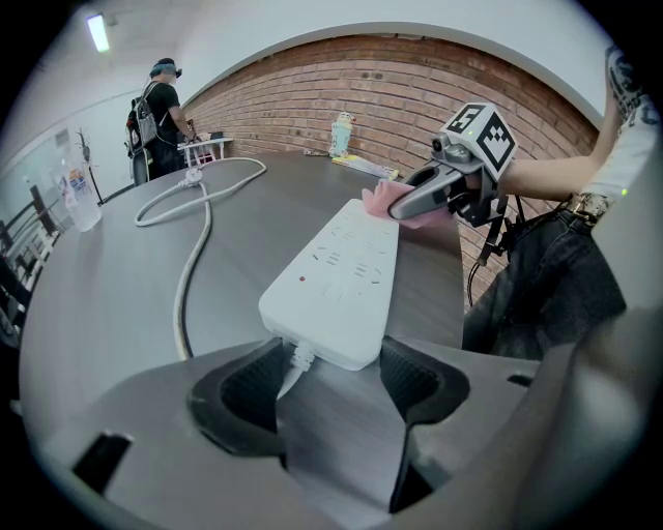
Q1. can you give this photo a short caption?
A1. a handheld gripper wipes a power strip with a pink cloth on a gray table.

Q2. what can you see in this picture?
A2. there's a white power strip with a cord, a pink cloth, a plastic bottle, a gray table, a brick wall, grippers and a couple of people.

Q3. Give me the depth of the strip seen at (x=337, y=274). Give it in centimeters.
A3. Approximately 12.2 centimetres

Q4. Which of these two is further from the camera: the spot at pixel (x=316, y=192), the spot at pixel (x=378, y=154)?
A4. The spot at pixel (x=378, y=154)

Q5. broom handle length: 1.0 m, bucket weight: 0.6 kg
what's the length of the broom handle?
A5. 1.0 m

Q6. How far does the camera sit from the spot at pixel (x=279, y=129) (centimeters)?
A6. Approximately 92.2 centimetres

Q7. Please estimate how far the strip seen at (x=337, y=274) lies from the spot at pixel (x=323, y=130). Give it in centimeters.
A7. Approximately 102.2 centimetres

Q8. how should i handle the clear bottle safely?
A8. grip it gently around the middle and keep it upright

